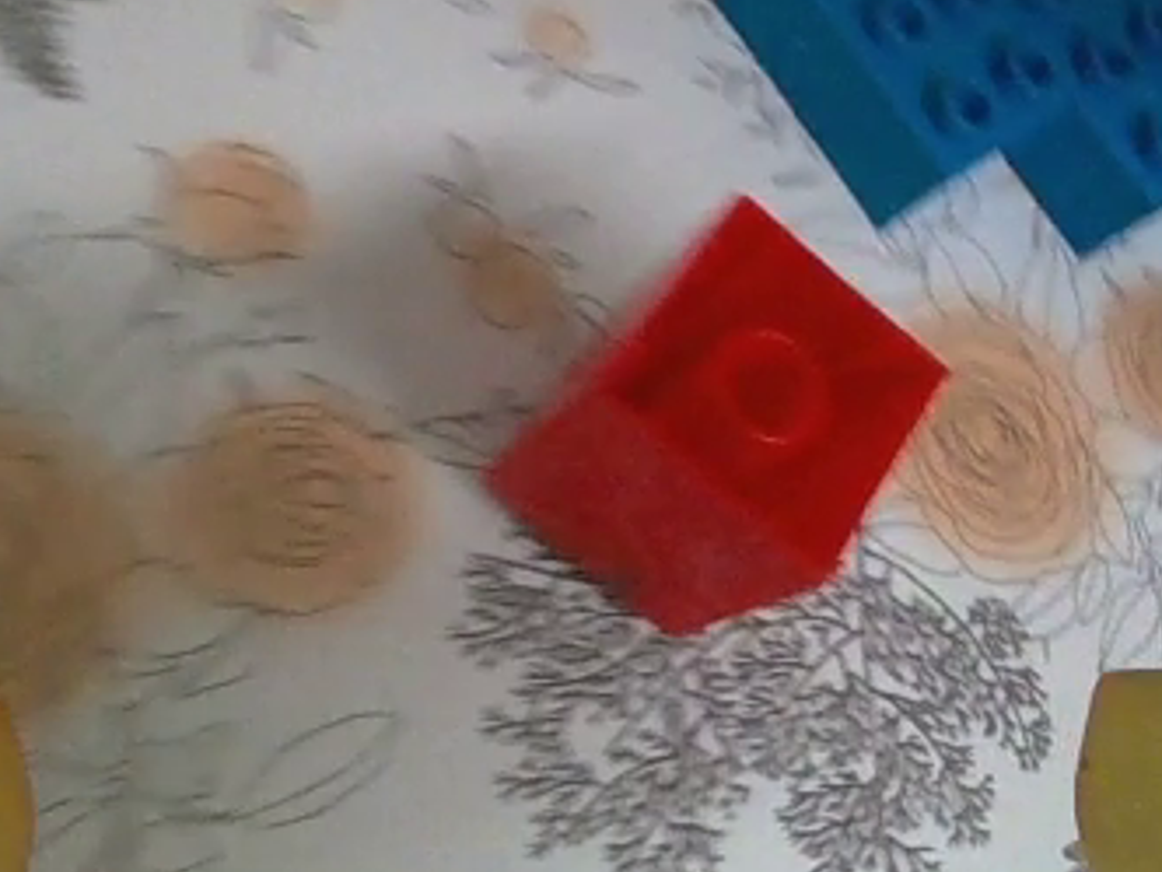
**Can you estimate how wide the red studded plastic brick actually is?**
3.2 centimeters

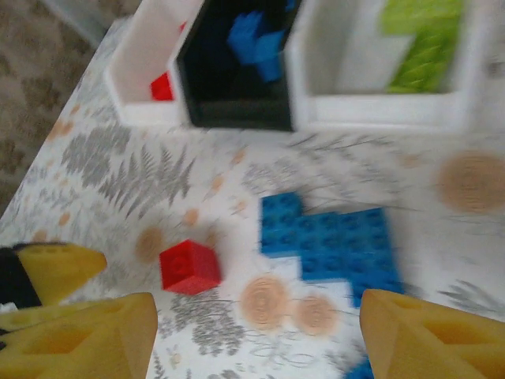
**Can you estimate how wide the red lego at pixel (190, 264) actually is?**
4.8 centimeters

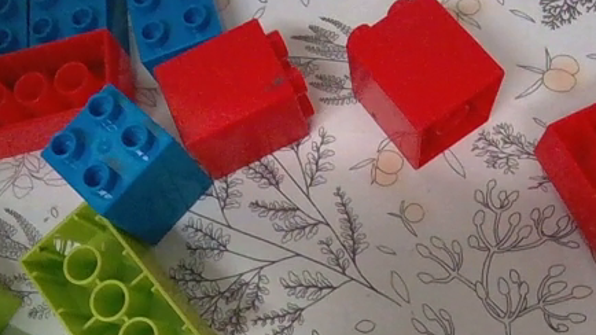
**Can you estimate how wide the small blue brick at pixel (132, 172) actually is?**
3.1 centimeters

